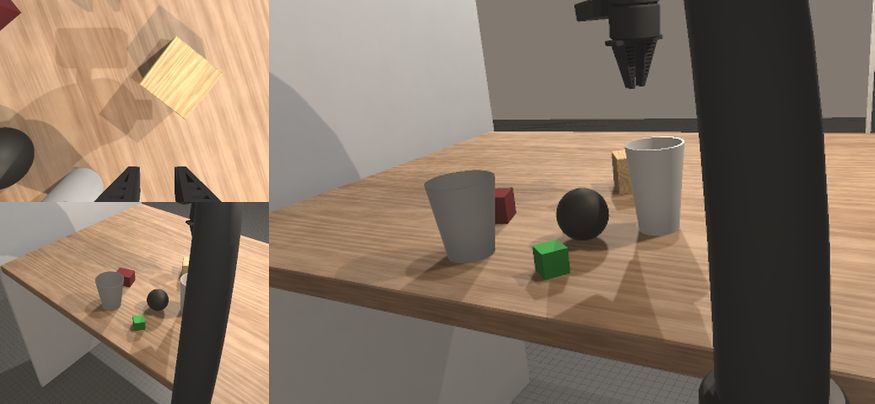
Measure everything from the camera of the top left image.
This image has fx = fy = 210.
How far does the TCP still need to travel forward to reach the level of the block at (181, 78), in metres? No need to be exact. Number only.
0.10
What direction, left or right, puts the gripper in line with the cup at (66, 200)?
left
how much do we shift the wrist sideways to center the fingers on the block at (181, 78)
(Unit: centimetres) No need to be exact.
2 to the right
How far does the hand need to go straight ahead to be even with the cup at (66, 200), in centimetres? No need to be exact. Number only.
8
